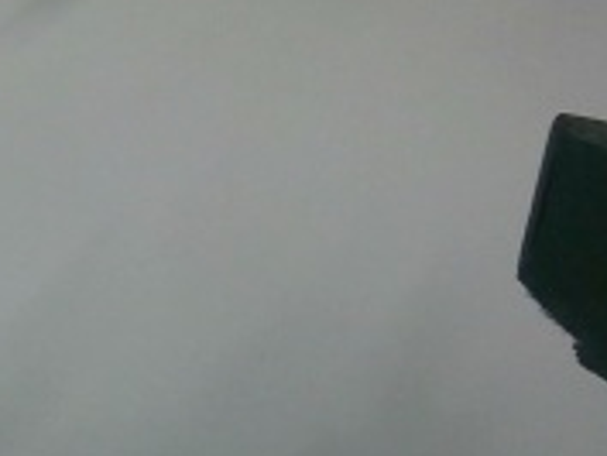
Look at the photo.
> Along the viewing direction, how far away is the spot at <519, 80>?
Somewhere near 22.0 centimeters.
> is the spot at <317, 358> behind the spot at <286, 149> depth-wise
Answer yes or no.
No
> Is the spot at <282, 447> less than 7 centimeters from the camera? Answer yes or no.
No
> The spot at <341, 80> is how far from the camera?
Estimated at 22.5 centimeters.
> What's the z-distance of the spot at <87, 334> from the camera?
It's 16.9 centimeters away.
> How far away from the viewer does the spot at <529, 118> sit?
Its depth is about 20.9 centimeters.
